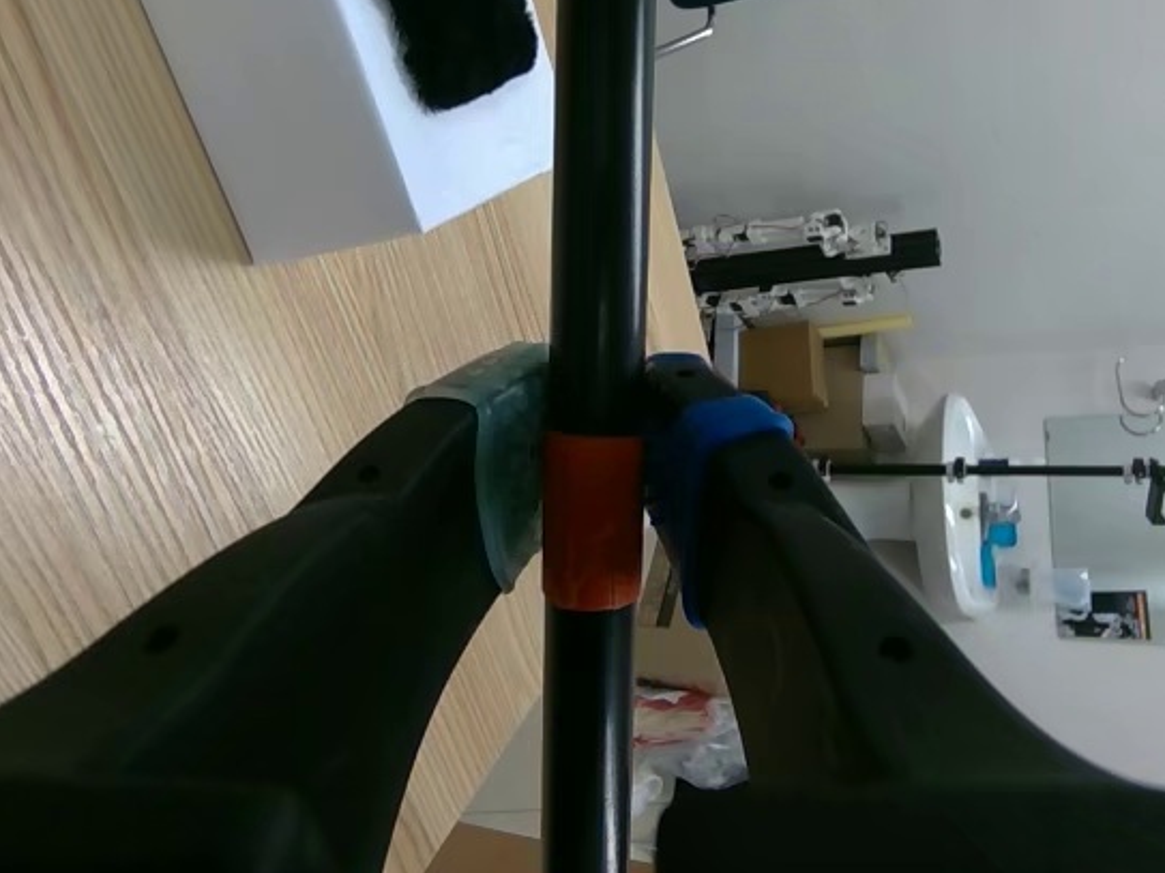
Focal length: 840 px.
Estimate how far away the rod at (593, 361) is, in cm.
10.6
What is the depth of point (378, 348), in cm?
35.2
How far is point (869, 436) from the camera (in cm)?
258.9
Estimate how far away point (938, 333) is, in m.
2.630
